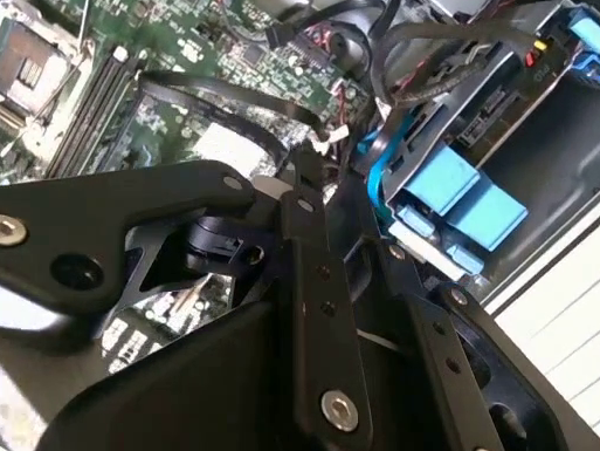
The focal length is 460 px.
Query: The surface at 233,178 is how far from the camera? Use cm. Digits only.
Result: 11.0
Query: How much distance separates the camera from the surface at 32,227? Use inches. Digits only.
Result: 2.8
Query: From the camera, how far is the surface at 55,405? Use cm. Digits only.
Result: 6.2
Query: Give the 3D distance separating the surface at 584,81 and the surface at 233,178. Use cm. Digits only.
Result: 23.9
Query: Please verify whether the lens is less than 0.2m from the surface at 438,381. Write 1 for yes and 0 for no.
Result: 1
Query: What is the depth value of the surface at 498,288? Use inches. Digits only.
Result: 8.7
